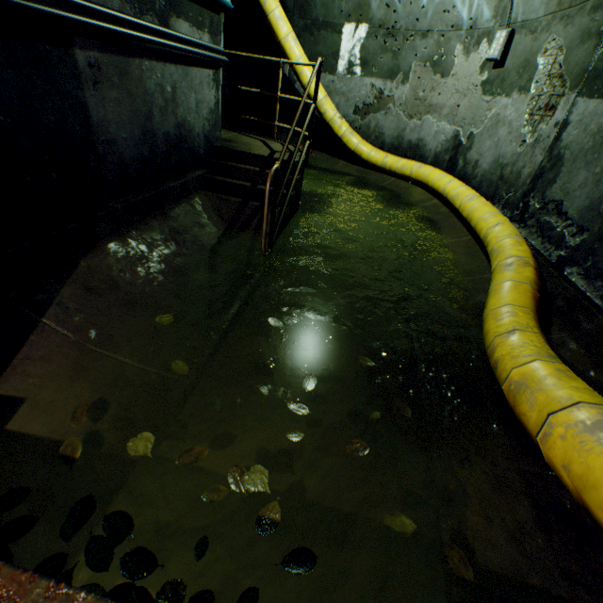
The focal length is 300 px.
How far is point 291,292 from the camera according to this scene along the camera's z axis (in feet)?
11.2

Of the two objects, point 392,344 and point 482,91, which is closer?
point 392,344

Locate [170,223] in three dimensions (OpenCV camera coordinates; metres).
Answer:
(-1.50, -0.89, 3.44)

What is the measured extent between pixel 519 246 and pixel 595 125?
1.43 m

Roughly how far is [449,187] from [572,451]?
5504 mm

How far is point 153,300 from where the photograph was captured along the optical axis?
2641mm

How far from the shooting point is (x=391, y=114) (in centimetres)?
752

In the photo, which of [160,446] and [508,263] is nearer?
[160,446]

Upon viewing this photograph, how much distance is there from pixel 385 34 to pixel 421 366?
7955mm

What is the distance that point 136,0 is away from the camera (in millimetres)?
2627

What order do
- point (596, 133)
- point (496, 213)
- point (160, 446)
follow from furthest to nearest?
point (496, 213), point (596, 133), point (160, 446)

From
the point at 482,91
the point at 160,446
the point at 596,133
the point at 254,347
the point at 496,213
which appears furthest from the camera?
the point at 482,91

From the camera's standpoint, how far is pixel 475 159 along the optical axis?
578 centimetres

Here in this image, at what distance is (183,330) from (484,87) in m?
6.83

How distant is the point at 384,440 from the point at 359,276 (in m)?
2.28

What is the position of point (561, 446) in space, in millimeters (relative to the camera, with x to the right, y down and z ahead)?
(1217, 678, 1413)

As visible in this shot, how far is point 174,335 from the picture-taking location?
2.41 metres

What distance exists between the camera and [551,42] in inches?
166

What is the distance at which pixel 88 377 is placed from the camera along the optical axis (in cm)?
194

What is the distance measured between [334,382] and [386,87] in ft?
25.8

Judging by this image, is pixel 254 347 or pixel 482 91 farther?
pixel 482 91

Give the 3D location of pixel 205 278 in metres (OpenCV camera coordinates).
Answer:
(-0.98, -0.24, 3.10)

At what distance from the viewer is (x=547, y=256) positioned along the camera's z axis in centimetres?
348
